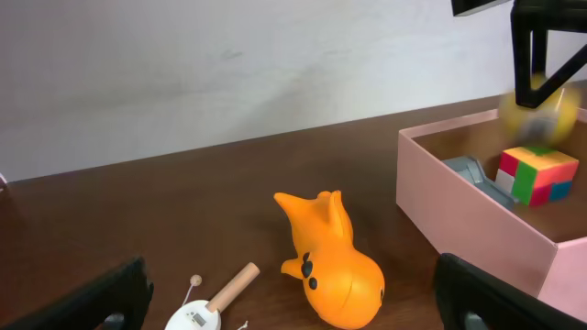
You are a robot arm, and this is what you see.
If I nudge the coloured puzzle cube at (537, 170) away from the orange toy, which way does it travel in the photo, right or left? right
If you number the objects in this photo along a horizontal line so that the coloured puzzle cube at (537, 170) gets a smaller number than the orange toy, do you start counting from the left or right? right
